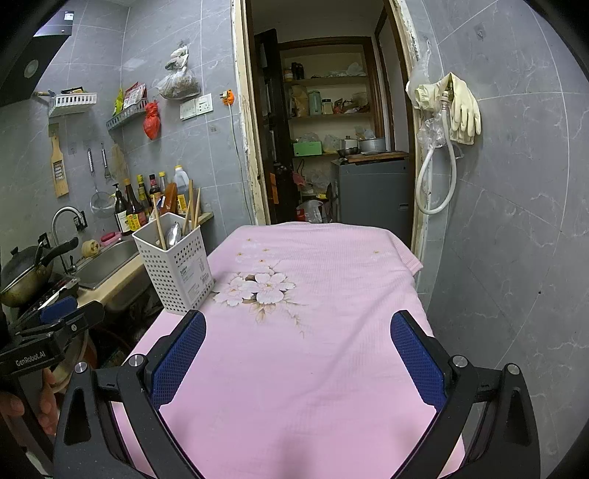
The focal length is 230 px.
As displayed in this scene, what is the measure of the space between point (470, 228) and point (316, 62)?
2044mm

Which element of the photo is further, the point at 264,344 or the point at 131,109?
the point at 131,109

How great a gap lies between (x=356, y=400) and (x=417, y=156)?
90.9cm

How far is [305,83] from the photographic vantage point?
1.729 metres

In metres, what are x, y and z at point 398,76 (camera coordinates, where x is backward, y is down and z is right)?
(-1.125, -1.214, 0.723)

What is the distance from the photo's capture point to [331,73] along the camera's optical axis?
1648 mm

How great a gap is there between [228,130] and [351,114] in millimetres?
1451

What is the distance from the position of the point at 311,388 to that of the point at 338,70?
7.798 ft

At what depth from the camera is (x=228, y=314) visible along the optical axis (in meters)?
0.374

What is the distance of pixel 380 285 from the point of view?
0.398 meters

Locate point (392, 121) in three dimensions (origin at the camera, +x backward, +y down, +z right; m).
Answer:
(-1.568, -1.077, 0.818)

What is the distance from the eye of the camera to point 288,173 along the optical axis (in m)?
1.653

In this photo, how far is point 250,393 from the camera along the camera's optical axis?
23.3 cm

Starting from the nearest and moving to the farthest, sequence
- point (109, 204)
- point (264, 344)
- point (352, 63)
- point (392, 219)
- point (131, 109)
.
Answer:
point (264, 344) < point (131, 109) < point (109, 204) < point (392, 219) < point (352, 63)

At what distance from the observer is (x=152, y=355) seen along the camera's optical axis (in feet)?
0.227

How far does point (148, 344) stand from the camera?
0.304 metres

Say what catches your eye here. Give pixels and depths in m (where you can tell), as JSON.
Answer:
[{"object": "spoon", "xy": [174, 234], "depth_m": 0.403}, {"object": "wok", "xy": [22, 276]}]

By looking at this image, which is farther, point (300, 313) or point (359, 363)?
point (300, 313)
